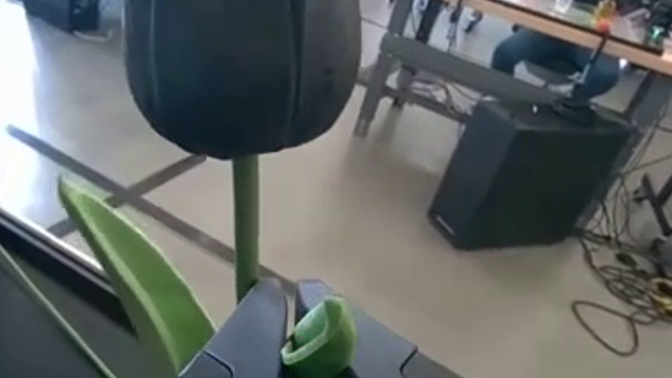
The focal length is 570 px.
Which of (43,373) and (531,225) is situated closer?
(43,373)

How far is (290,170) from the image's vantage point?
261.6 cm

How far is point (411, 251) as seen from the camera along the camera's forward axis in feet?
7.744

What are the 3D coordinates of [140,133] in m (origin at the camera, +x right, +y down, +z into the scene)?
(-0.863, -0.246, 2.446)

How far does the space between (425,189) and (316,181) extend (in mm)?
562

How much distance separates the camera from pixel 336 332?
0.080 m

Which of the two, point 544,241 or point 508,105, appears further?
point 544,241

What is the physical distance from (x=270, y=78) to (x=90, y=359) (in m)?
0.478

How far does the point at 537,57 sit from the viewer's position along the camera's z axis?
310.6cm

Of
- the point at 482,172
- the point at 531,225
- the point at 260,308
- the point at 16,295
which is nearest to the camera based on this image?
the point at 260,308

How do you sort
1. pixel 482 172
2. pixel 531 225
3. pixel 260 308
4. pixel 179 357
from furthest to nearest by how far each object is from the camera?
1. pixel 531 225
2. pixel 482 172
3. pixel 179 357
4. pixel 260 308

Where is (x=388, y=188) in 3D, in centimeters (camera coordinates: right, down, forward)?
(23.1, -0.2, 273.4)

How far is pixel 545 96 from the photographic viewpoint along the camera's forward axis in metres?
2.611

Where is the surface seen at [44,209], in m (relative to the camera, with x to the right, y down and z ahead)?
(-1.002, 0.068, 1.854)

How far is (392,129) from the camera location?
10.885ft

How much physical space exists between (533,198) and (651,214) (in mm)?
1157

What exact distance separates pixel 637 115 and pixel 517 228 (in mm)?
829

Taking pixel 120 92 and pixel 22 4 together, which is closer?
pixel 120 92

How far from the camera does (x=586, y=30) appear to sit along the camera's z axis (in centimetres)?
256.6

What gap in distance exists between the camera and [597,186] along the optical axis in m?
2.637

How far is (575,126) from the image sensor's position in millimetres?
2403

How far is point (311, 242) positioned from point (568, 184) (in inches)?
43.83

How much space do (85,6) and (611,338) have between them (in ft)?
9.903
